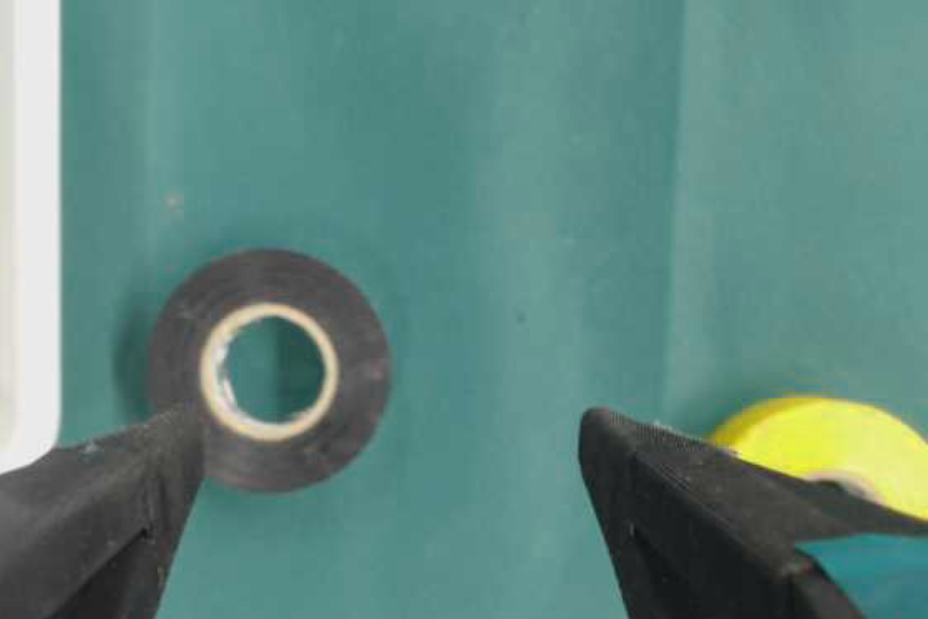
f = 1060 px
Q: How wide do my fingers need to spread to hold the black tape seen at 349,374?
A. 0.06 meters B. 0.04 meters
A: A
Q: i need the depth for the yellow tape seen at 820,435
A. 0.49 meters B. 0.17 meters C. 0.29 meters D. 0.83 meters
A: C
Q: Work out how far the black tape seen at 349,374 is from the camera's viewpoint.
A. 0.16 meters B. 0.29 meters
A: B
